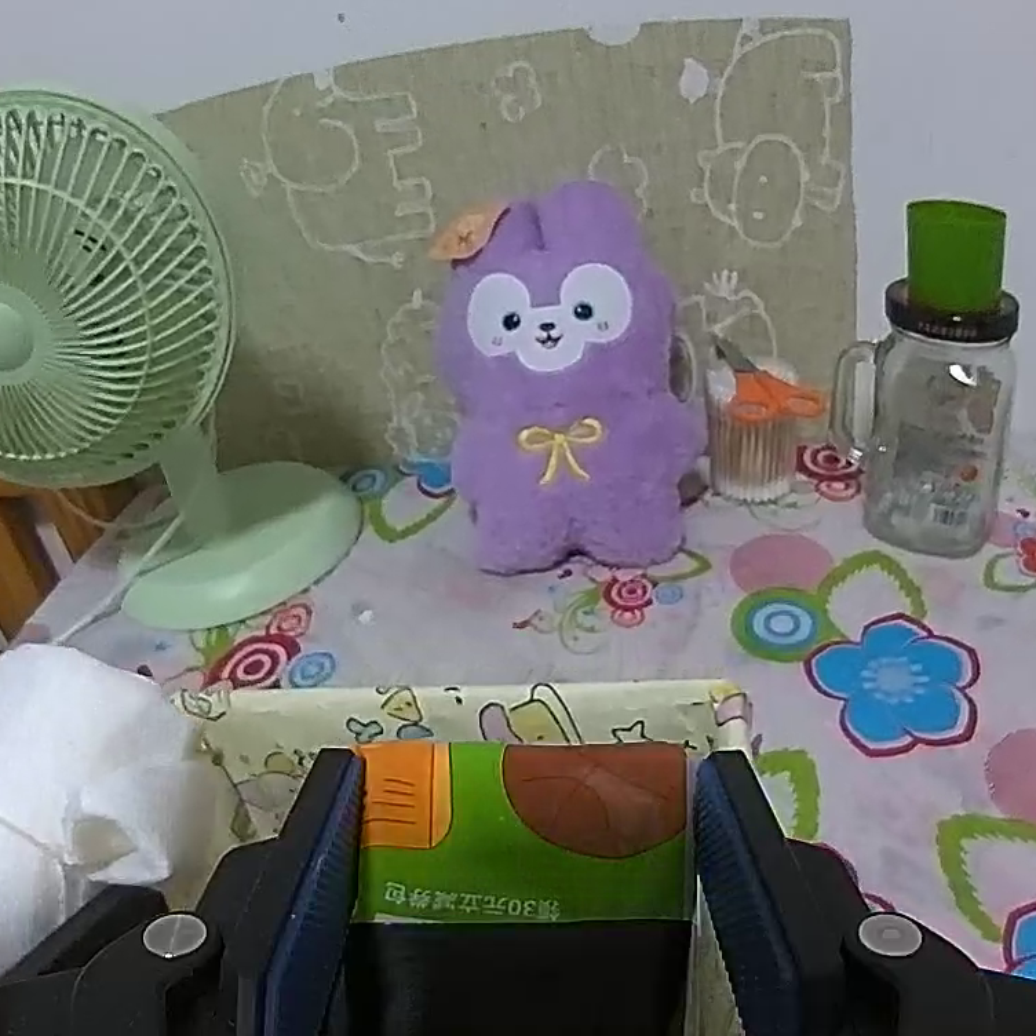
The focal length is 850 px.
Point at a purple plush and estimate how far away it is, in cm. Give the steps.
Position in the image: (555, 325)
Opposite edges: (454, 394), (669, 365)
Size in the image = sqrt((669 - 454)**2 + (394 - 365)**2) = 217 px
Physical size ~ 11.9 cm
Depth = focal length * physical size / size in the image = 850 * 11.9 / 217 = 46.6 cm
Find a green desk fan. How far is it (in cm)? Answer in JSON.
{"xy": [43, 276], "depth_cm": 31.6}
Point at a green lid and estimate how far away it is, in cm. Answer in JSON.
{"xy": [954, 245], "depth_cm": 35.0}
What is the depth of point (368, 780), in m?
0.115
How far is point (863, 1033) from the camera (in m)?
0.066
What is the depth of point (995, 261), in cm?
34.8
